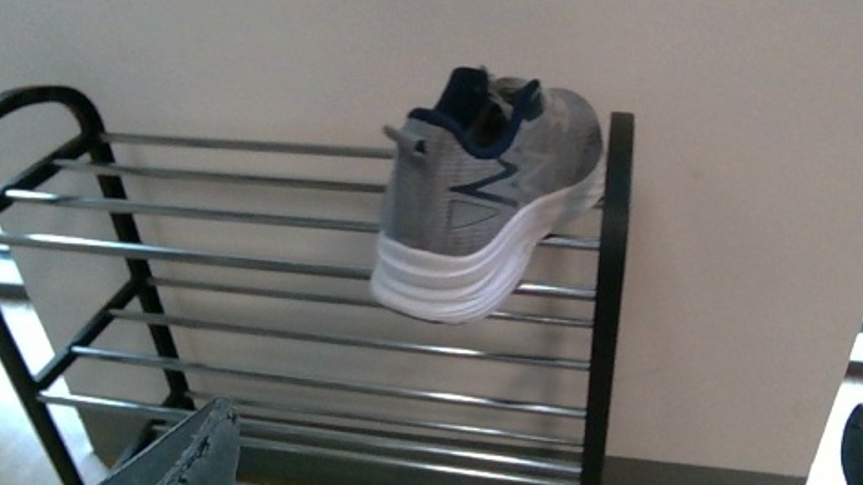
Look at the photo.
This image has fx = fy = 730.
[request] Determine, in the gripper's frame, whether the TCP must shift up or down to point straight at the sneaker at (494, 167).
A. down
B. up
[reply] A.
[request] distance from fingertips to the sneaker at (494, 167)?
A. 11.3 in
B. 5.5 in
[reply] A.
